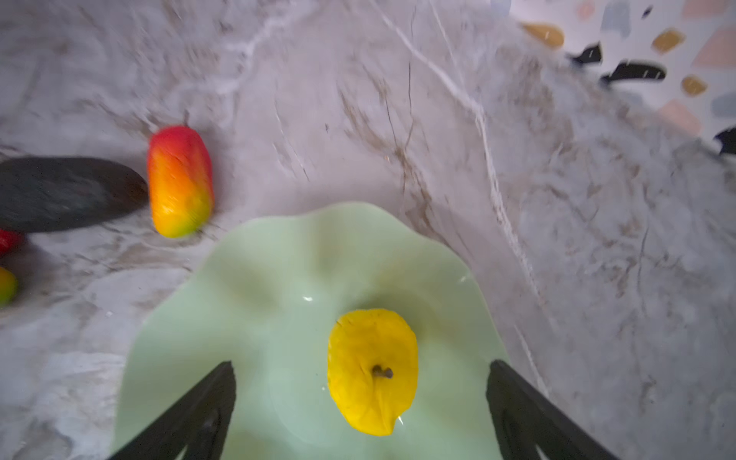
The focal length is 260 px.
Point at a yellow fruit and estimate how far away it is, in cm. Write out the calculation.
Position in the image: (372, 349)
Endpoints: (327, 372), (418, 372)
Size in the image = 418 - 327 = 91 px
Physical size: about 5.3 cm
Distance = focal length * physical size / size in the image = 260 * 5.3 / 91 = 15.1 cm
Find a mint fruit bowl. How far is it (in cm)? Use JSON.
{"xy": [289, 272], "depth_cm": 19.3}
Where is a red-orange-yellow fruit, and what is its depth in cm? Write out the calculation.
Position in the image: (180, 165)
Endpoints: (176, 126), (184, 236)
Size in the image = sqrt((184 - 176)^2 + (236 - 126)^2) = 110 px
Physical size: about 7.9 cm
Distance = focal length * physical size / size in the image = 260 * 7.9 / 110 = 18.7 cm
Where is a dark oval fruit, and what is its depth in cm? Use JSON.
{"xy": [57, 194], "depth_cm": 17.0}
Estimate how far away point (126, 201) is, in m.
0.188
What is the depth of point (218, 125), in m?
0.234
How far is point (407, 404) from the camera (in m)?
0.151
